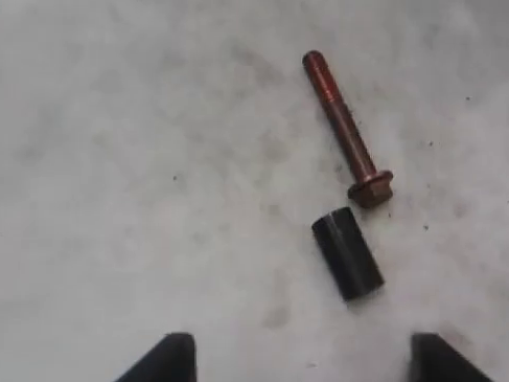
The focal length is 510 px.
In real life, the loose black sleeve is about 0.038 m long.
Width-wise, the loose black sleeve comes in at 0.019 m.
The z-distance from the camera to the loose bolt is 0.230 m.
